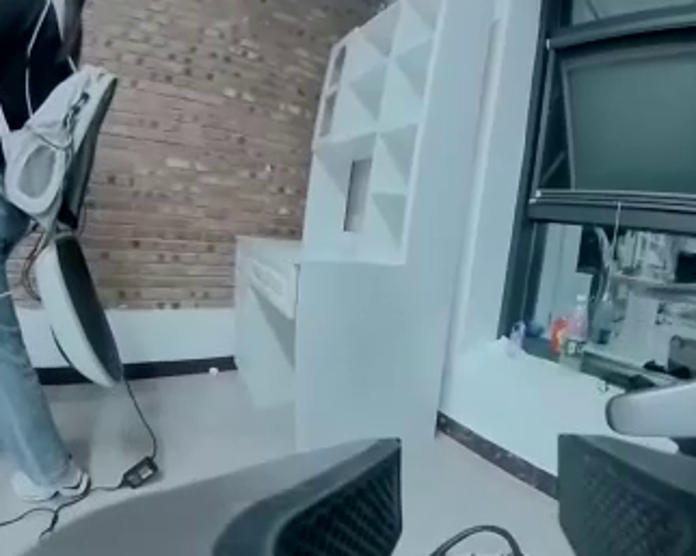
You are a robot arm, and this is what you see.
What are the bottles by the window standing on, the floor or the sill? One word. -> Sill
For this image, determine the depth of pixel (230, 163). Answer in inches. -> 70.8
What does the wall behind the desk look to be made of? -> Brown brick
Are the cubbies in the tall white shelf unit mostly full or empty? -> The cubbies look mostly empty.
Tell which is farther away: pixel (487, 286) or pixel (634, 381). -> pixel (487, 286)
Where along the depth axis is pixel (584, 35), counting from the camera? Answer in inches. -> 37.1
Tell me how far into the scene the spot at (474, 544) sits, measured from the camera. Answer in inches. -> 27.0
